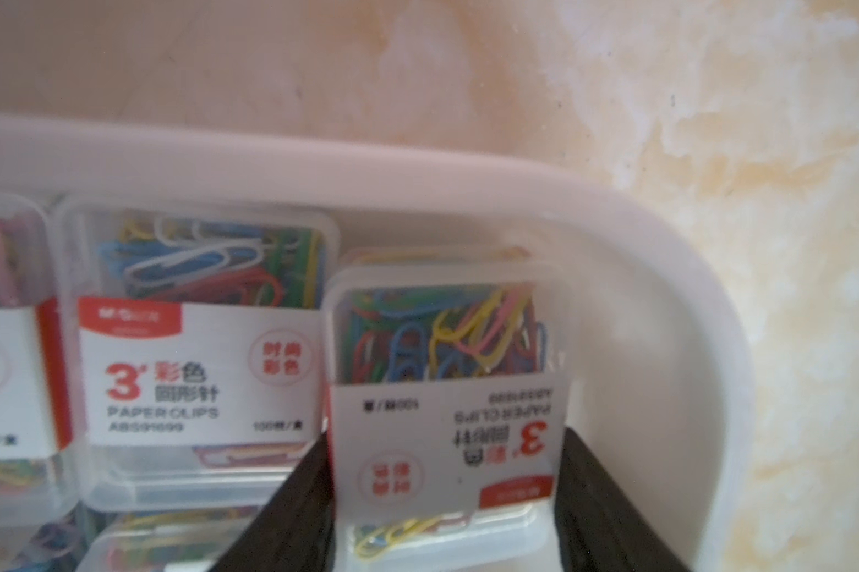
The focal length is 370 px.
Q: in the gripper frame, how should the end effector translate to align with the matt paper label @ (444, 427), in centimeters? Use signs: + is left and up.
(0, 2)
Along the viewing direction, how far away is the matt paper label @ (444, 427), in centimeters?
7
